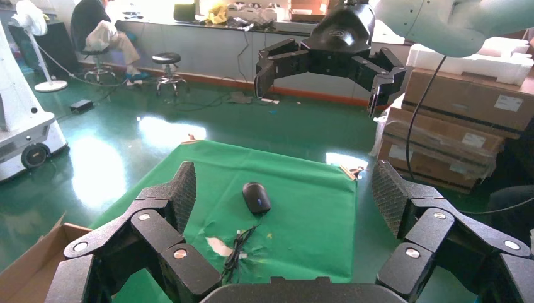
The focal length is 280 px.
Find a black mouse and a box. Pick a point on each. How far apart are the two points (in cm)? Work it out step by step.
Black mouse: pixel (254, 194), depth ~ 72.3 cm
Box: pixel (26, 278), depth ~ 51.7 cm
Offset in the image plane ~ 44.3 cm
Depth offset = 72.3 - 51.7 = 20.6 cm
Straight-line distance = sqrt(offset in the image plane**2 + depth offset**2) = sqrt(44.3**2 + 20.6**2) = 48.9 cm
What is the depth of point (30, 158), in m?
2.259
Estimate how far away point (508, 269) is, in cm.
8.0
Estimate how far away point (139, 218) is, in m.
0.105
